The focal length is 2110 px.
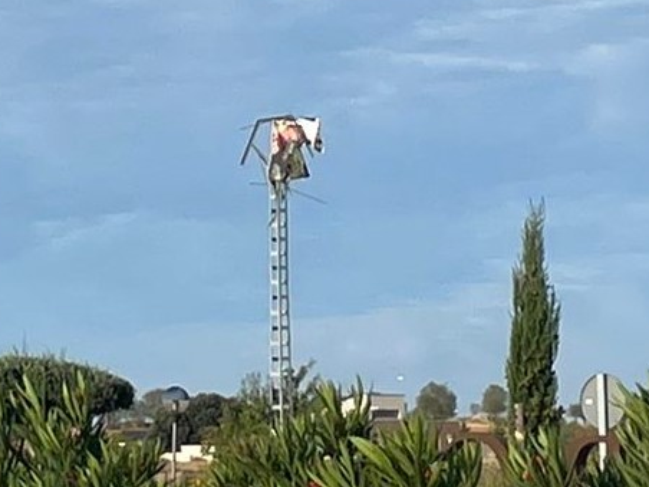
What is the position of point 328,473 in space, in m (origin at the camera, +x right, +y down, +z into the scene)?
(0.01, 0.80, 7.39)

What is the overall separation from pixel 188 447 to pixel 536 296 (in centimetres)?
1040

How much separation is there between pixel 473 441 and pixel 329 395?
108 cm

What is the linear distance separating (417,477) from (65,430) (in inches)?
84.0

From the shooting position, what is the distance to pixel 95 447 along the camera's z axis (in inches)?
343

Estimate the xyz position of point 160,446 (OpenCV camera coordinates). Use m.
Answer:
(-0.66, 0.82, 8.49)

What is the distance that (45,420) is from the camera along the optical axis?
8773mm

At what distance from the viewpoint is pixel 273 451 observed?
28.5 feet

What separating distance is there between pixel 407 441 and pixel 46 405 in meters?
2.30

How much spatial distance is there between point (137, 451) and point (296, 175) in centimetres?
3828

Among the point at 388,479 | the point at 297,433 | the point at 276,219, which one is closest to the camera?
the point at 388,479

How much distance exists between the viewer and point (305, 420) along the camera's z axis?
28.4 ft

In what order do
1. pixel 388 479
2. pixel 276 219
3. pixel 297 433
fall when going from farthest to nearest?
pixel 276 219
pixel 297 433
pixel 388 479

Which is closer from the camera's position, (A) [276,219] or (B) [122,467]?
(B) [122,467]

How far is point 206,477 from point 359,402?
931mm

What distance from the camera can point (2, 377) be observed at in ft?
31.5

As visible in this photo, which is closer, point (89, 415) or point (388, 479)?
point (388, 479)

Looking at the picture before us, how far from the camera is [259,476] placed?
860 centimetres

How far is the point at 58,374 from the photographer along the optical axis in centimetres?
1046

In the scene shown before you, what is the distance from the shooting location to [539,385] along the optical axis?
156ft

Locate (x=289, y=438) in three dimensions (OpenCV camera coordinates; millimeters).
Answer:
(-144, 803, 8691)

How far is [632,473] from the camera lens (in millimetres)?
7678

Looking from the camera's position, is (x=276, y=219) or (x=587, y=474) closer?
(x=587, y=474)
